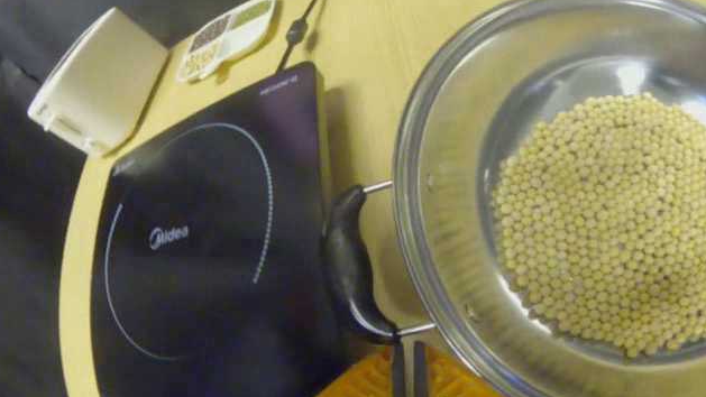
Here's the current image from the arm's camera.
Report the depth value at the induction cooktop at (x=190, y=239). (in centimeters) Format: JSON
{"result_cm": 22.9}
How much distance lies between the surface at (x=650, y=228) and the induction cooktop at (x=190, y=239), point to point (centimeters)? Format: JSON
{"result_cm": 29.5}
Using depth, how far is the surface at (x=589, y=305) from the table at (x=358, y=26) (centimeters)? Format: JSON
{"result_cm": 36.1}
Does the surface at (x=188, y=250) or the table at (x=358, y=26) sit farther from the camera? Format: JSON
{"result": "table at (x=358, y=26)"}
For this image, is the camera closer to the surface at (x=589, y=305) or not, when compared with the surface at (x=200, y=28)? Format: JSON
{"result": true}
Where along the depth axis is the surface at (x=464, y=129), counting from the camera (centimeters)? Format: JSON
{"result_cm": 19.5}
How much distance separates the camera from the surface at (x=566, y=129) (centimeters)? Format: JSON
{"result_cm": 20.4}
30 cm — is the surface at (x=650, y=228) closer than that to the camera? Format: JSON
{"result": true}
